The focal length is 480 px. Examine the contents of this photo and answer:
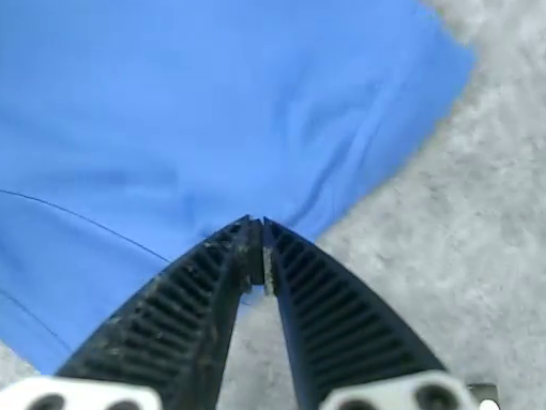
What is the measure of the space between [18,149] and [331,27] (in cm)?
12.8

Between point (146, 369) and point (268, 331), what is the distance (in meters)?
0.15

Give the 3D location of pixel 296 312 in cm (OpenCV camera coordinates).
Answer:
(0.5, 2.2, 10.2)

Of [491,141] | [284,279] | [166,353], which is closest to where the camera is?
[166,353]

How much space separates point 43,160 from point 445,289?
0.18 m

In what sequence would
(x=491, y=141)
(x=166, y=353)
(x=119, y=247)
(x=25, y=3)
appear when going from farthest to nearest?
(x=119, y=247) > (x=491, y=141) > (x=25, y=3) > (x=166, y=353)

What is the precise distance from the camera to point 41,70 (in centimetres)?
17.5

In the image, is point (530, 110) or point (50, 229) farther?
point (50, 229)

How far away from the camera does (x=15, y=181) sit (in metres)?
0.20

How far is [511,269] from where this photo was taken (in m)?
0.21

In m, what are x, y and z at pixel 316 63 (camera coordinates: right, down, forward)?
(0.016, -0.051, 0.173)

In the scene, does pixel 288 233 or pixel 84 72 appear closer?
pixel 288 233

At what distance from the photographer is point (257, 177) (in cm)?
19.2

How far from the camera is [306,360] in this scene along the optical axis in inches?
3.57

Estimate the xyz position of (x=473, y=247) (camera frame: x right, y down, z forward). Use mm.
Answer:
(85, 18, 207)

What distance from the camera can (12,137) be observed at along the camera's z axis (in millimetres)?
187

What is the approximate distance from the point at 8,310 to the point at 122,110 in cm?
11.3

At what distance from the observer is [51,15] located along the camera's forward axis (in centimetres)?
16.7

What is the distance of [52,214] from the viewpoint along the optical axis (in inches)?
7.94

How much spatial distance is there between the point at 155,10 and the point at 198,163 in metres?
0.06

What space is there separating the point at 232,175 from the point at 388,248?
7.3 centimetres

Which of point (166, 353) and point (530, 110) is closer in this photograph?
point (166, 353)

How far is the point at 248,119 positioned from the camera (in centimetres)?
18.3
